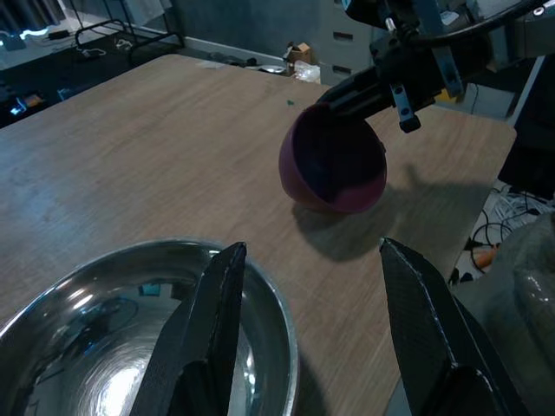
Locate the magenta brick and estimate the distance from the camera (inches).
Not visible
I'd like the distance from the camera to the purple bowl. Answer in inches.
13.0 inches
